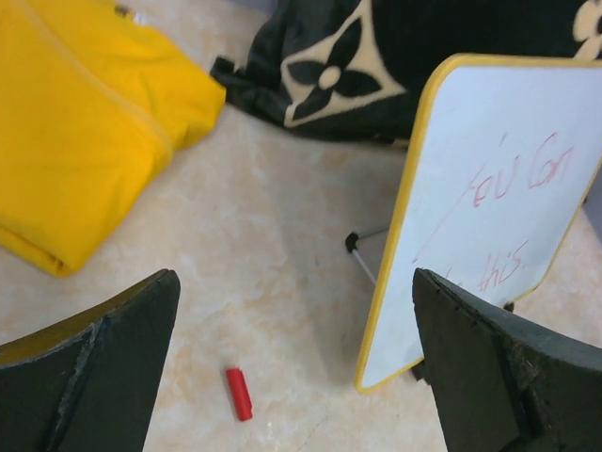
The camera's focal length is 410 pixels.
Of the whiteboard at pixel (510, 113) and the point at (182, 285), the camera is closer to the whiteboard at pixel (510, 113).
Of the yellow cloth at pixel (11, 113) and the point at (574, 127), the camera is closer to the yellow cloth at pixel (11, 113).
Straight-line distance, the small red marker cap at pixel (238, 394) to the yellow cloth at pixel (11, 113): twenty-eight centimetres.
Measured from the camera, the small red marker cap at pixel (238, 394) is thirty-two centimetres away.
